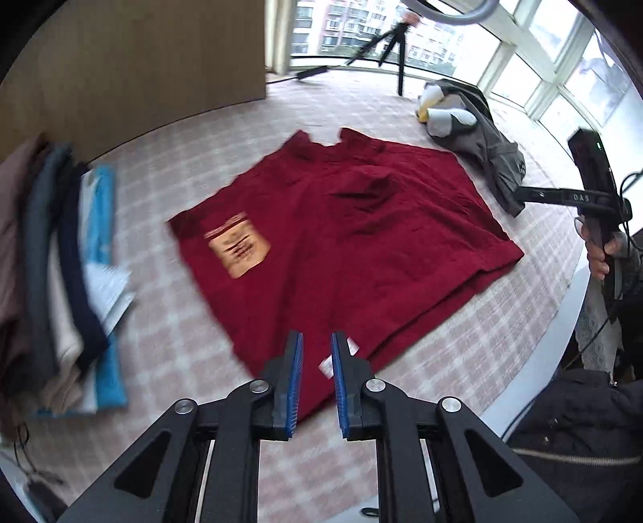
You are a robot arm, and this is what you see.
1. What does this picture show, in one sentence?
A robot gripper with two blue-tipped fingers reaches over a dark red garment spread on a checked surface, with other clothes nearby and windows behind.
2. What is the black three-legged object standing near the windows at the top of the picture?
It is a tripod.
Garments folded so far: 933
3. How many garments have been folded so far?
933 garments
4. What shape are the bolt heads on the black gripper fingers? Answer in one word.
Round
5. Report the point-to-point distance between the pink checked bed cover at (193, 329) and the point at (442, 108). (Unit: inches)
21.5 inches
6. Order the pink checked bed cover at (193, 329) and the point at (442, 108) by distance to the camera: which is closest?
the pink checked bed cover
7. How far off is the point at (499, 124) from whoever took this picture in inches?
23.1 inches
